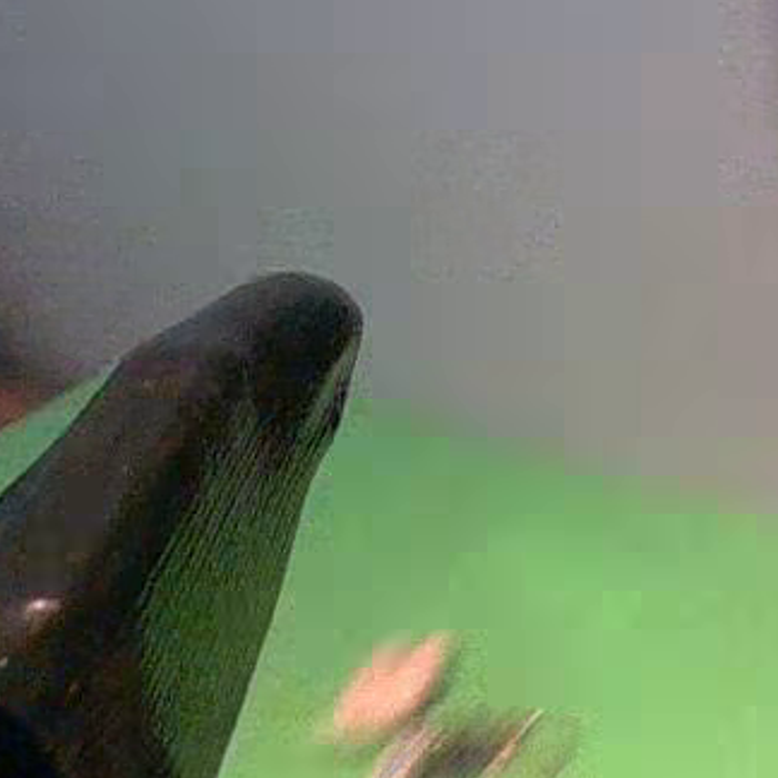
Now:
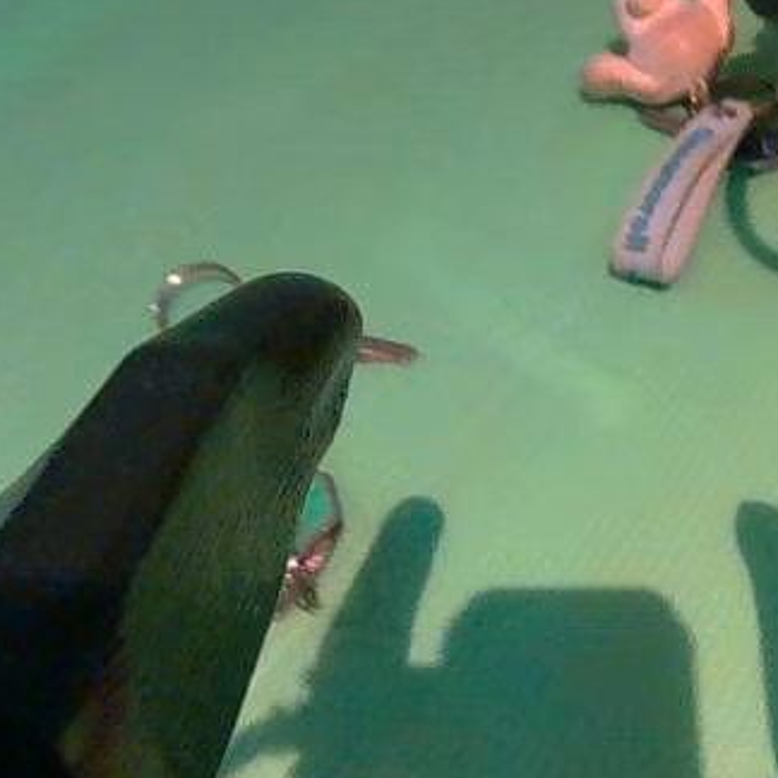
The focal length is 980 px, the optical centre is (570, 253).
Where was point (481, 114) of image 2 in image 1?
[306, 757]
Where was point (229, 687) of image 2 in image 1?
on the gripper
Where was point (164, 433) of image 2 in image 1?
on the gripper
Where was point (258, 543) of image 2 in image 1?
on the gripper
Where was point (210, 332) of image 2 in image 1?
on the gripper
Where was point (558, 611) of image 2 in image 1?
out of view
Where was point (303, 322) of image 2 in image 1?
on the gripper
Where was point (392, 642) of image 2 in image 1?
out of view
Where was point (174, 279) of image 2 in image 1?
out of view
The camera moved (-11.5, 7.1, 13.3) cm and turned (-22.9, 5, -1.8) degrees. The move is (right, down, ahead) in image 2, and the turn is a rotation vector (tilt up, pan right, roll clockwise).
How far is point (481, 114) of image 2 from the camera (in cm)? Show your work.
Same point in image 1: (306, 757)
Lens distortion: small
With the camera's turn undone = (306, 757) rotated by (22.9, -5, 1.8) degrees = (237, 325)
Shift in x = 237 - 481 = -244 px
Pixels from centre = 237 - 570 = -333 px
Depth = (focal length * move right - pixels from centre * move ahead) / shift = (980 * (-11.5) - (-333) * 13.3) / (-244) = (-11270 - (-4428.9)) / (-244) = -6841.1 / (-244) = 28.0 cm
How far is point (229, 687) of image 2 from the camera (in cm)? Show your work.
Same point in image 1: it moves with the camera, so can't triangulate
Depth by eye ~ 7.6 cm
